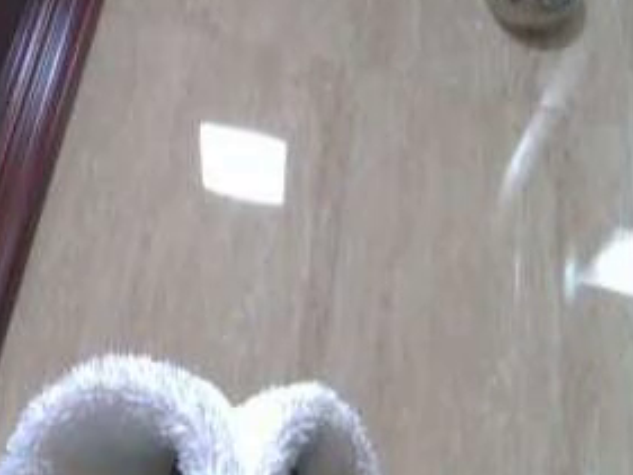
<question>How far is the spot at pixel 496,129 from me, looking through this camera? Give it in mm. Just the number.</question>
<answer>638</answer>
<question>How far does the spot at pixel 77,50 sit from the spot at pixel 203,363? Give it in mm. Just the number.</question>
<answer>243</answer>
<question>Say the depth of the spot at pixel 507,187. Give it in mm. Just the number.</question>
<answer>617</answer>
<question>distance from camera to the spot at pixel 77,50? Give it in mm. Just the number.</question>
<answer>612</answer>
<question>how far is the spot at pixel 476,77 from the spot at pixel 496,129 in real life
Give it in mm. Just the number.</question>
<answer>42</answer>
